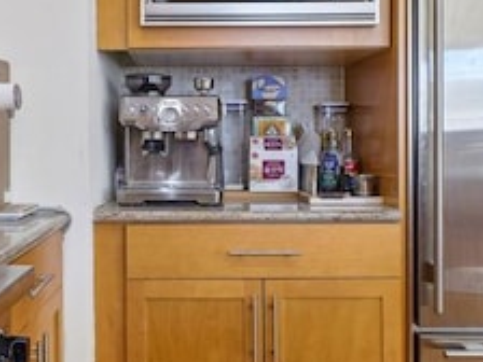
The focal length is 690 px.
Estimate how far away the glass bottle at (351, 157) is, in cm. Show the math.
Opposite edges: (350, 127), (349, 193)
Physical size ≈ 21.1 cm
Size in the image = √((350 − 349)² + (193 − 127)²) = 66 px
Distance from the camera = focal length × physical size / size in the image = 690 × 21.1 / 66 = 220.6 cm
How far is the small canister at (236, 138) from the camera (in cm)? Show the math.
Opposite edges: (236, 98), (232, 190)
Physical size ≈ 32.1 cm
Size in the image = √((236 − 232)² + (190 − 98)²) = 92 px
Distance from the camera = focal length × physical size / size in the image = 690 × 32.1 / 92 = 240.8 cm
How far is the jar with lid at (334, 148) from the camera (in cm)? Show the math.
Opposite edges: (332, 101), (336, 194)
Physical size ≈ 31.5 cm
Size in the image = √((336 − 332)² + (194 − 101)²) = 93 px
Distance from the camera = focal length × physical size / size in the image = 690 × 31.5 / 93 = 233.7 cm
